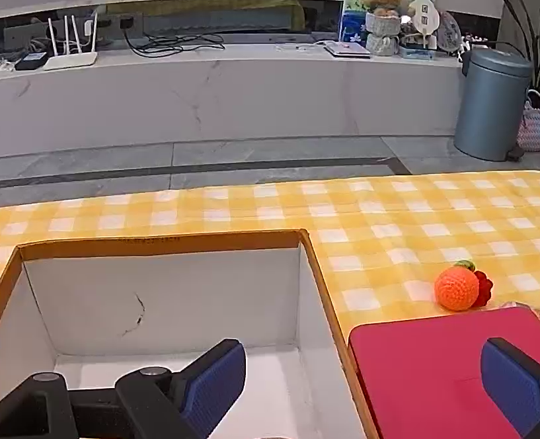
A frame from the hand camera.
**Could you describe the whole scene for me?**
A gripper with dark blue pads reaches over a table covered in a yellow and white checked cloth, where there is an open white box with a brown rim, a flat red item and a small orange ball-like object with a green top. Behind the table, a long pale marble-look ledge holds a white router, some black cables and a few small ornaments. A grey-blue bin stands on the grey tiled floor at the right.

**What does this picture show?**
It shows a gripper above a checked tablecloth with an open box, a flat red item and a small round orange object, in a room with a long pale ledge behind.

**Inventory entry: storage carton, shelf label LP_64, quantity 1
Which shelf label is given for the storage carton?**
LP_64

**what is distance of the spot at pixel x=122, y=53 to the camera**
about 1.66 m

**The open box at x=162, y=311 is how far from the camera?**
about 0.35 m

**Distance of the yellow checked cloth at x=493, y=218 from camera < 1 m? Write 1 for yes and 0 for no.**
1

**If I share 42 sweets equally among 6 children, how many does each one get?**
Each child gets 7 sweets.

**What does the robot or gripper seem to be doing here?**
Possibly moving tabletop items into or out of a box

